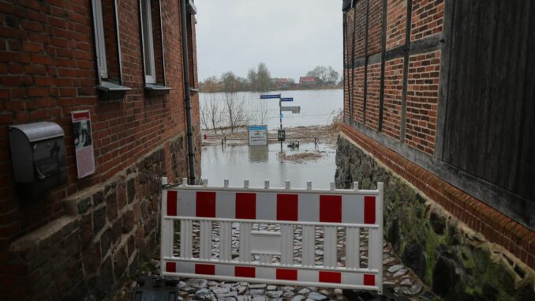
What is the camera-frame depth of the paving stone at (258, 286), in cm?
400.0
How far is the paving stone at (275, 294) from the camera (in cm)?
383.5
